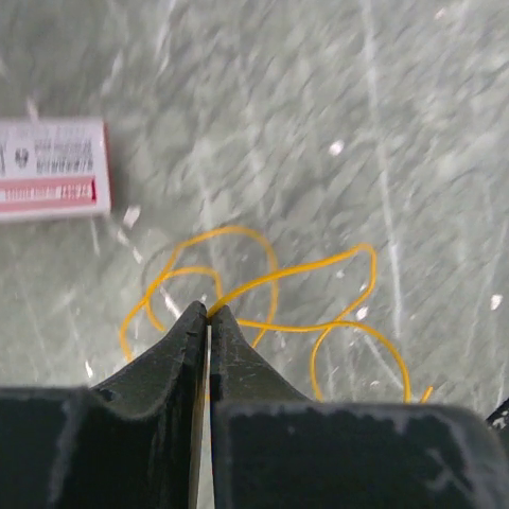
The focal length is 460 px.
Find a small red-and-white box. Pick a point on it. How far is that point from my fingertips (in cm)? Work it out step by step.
Where the fingertips would meet: pixel (211, 311), depth ≈ 14.9 cm
Small red-and-white box: pixel (4, 170), depth ≈ 17.4 cm
Ahead = object depth - fingertip depth = 17.4 - 14.9 = 2.5 cm
Right of the fingertips ≈ -8.0 cm
Down from the fingertips ≈ -5.1 cm
Straight-line distance = √(ahead² + right² + down²) = √(2.5² + (-8.0)² + (-5.1)²) = 9.8 cm
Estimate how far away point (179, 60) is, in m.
0.206
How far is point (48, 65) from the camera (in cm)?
18.8
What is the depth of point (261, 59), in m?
0.219
